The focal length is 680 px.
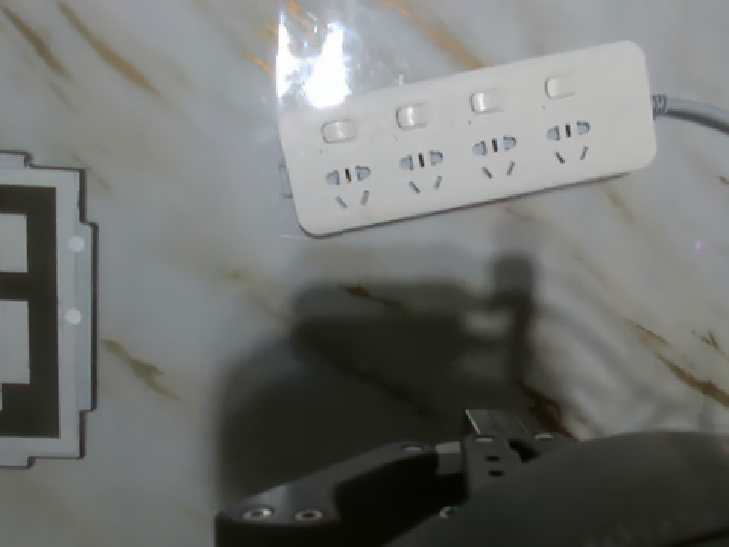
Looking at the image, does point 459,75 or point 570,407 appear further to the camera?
point 570,407

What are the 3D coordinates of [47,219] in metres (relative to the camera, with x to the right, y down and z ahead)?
(-0.182, -0.031, 0.401)

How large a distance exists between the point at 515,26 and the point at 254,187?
18.0 centimetres

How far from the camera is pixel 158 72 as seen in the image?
39.6 centimetres

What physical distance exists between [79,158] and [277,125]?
0.377 ft

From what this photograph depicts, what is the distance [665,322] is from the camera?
17.16 inches

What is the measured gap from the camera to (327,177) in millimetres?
382

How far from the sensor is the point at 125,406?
42.3 centimetres

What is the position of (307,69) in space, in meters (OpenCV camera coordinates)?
(-0.033, -0.118, 0.400)

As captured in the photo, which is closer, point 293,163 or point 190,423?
point 293,163

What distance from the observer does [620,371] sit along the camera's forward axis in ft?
1.44

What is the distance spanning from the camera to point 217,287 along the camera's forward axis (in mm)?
415

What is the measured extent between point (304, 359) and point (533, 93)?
206mm

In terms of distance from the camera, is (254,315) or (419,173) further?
(254,315)

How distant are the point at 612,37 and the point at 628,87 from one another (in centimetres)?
4.3

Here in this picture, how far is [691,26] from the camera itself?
408 millimetres

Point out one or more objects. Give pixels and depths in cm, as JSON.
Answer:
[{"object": "power strip", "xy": [465, 137], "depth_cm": 38.3}]

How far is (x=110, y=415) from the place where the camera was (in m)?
0.42
